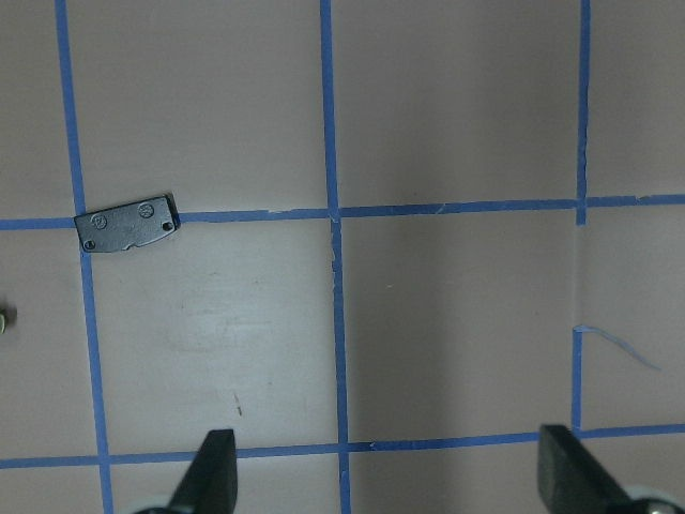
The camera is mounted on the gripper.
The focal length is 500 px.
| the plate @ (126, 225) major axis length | 9.3cm. |
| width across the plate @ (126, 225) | 4.0cm. |
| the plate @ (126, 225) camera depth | 46.4cm. |
